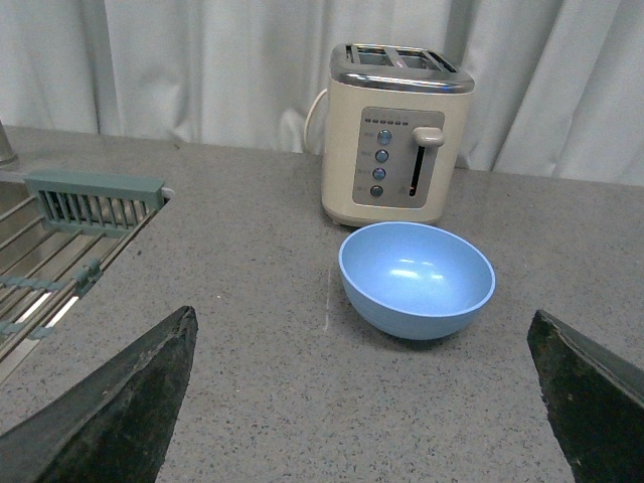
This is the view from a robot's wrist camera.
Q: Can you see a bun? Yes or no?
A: no
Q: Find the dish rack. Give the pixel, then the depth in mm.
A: column 60, row 242, 597 mm
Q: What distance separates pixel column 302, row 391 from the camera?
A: 303 mm
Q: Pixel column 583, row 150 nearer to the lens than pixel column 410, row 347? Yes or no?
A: no
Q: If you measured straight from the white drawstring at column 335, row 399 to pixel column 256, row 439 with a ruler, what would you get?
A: no white drawstring in view
